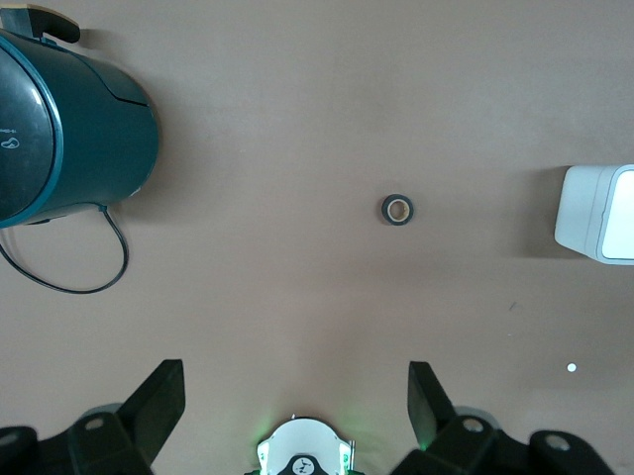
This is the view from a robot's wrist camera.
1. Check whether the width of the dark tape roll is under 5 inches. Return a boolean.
True
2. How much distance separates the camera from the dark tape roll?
Approximately 26.6 inches
